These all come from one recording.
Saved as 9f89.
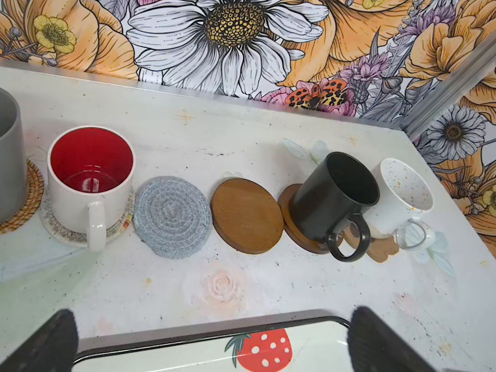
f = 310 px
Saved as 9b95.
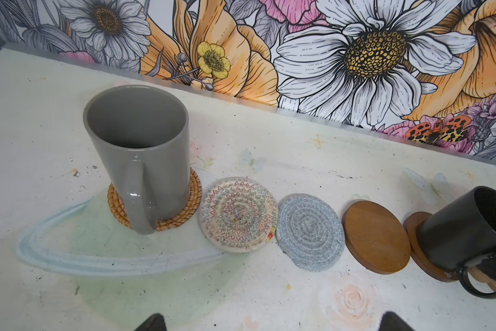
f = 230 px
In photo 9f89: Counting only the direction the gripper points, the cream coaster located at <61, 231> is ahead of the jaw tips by 20 cm.
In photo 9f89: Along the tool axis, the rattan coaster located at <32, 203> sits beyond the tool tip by 23 cm.
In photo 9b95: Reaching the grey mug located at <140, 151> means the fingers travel 10 cm to the left, 4 cm up and 12 cm forward.
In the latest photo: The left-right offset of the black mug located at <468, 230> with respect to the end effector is 25 cm to the right.
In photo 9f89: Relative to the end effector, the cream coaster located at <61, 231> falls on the left.
